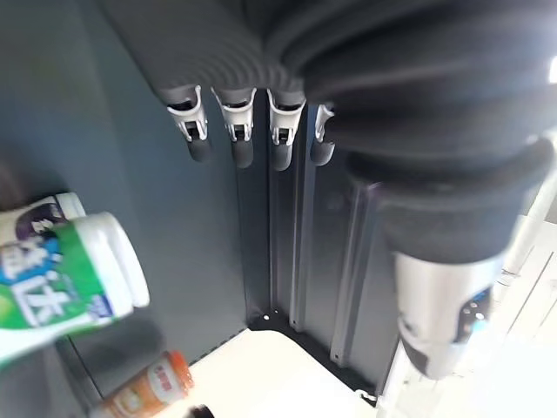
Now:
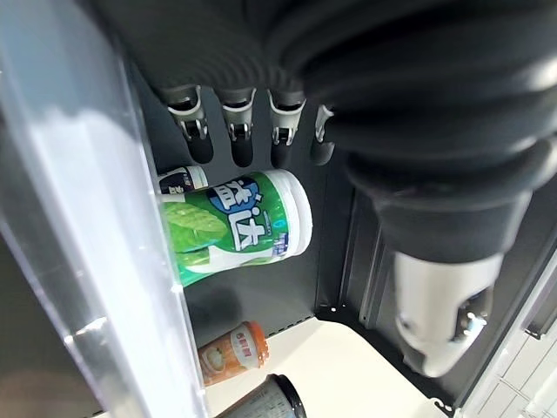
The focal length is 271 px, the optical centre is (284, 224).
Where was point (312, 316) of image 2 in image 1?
[245, 328]
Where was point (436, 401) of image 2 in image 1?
[361, 393]
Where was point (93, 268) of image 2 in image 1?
out of view
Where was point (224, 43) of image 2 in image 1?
on the gripper
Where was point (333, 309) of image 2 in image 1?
[266, 317]
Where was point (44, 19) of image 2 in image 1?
out of view
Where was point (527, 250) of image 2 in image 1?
hidden
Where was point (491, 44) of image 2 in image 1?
on the gripper
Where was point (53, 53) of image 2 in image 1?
out of view
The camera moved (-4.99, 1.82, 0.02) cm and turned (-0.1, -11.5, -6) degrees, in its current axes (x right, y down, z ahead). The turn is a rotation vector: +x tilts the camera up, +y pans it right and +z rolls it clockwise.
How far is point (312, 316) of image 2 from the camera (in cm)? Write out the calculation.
In image 1: (245, 328)
Lens distortion: small
Without the rotation = (245, 328) rotated by (0.1, 11.5, 6) degrees = (289, 324)
Shift in x = 289 - 312 = -23 px
Pixels from centre = 289 - 284 = 5 px
Depth = (focal length * move right - pixels from centre * move ahead) / shift = (271 * (-4.99) - 5 * 0.02) / (-23) = (-1352.29 - 0.1) / (-23) = -1352.39 / (-23) = 58.8 cm
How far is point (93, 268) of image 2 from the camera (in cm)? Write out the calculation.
In image 1: out of view, so can't triangulate
Depth ≈ 6.8 cm
